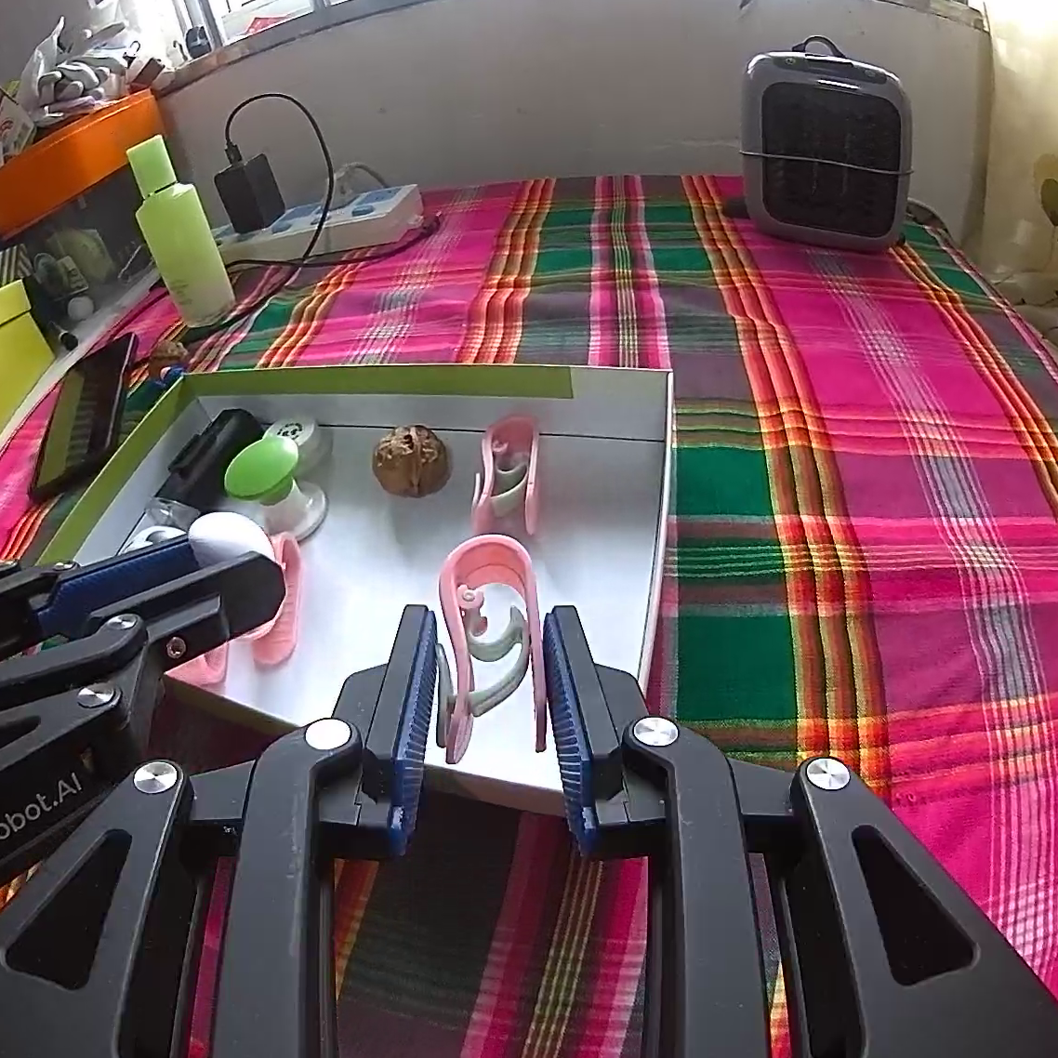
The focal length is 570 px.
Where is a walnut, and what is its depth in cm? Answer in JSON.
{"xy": [412, 463], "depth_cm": 20.9}
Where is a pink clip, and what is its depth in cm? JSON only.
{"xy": [510, 446], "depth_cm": 21.0}
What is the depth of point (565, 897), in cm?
11.9
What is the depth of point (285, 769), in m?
0.070
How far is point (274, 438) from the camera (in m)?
0.220
